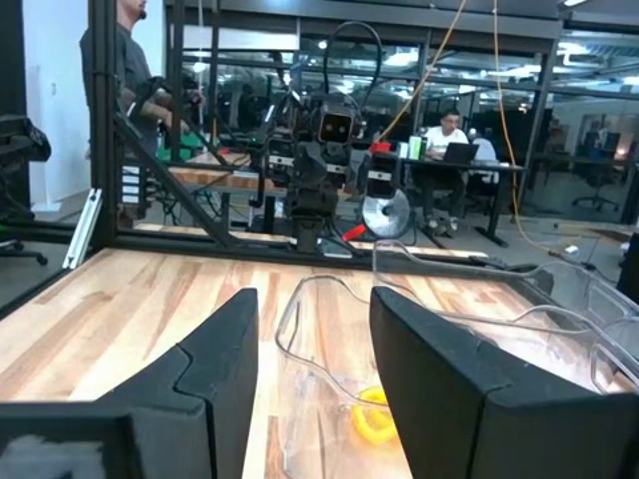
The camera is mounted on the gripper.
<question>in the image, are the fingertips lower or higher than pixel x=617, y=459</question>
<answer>In the image, the fingertips appear higher than pixel x=617, y=459.</answer>
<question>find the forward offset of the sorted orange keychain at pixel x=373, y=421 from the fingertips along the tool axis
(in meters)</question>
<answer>That'd be 0.193 meters.</answer>
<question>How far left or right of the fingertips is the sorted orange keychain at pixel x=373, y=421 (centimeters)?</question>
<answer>For the sorted orange keychain at pixel x=373, y=421: 6.7 centimeters to the right.</answer>
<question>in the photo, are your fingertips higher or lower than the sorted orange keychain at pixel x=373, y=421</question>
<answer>In the photo, the fingertips appear higher than the sorted orange keychain at pixel x=373, y=421.</answer>
